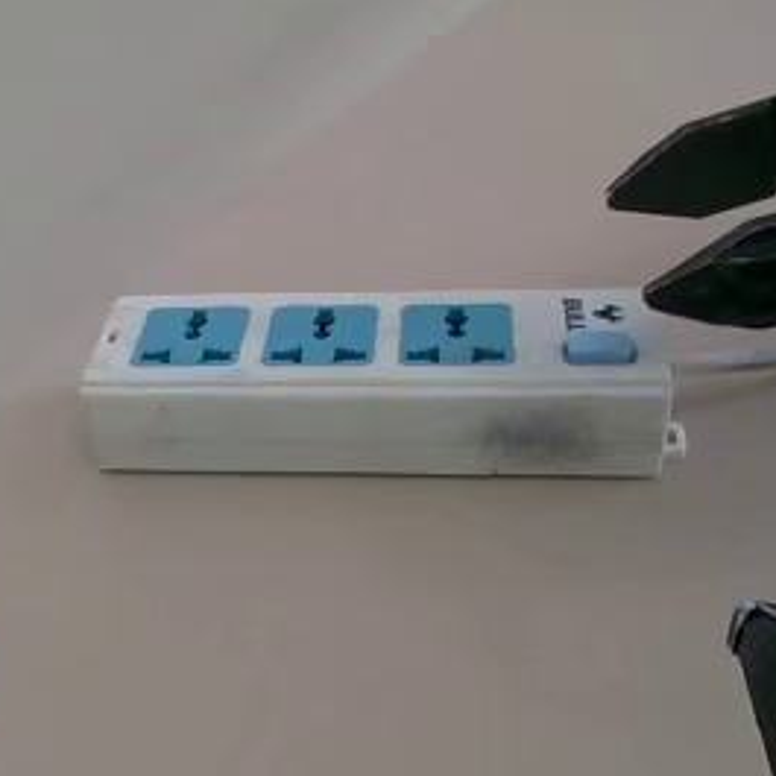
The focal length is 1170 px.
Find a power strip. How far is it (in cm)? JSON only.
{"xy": [370, 382], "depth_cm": 33.6}
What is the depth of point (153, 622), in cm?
32.5
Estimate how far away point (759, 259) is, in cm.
28.8
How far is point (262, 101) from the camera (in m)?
0.593
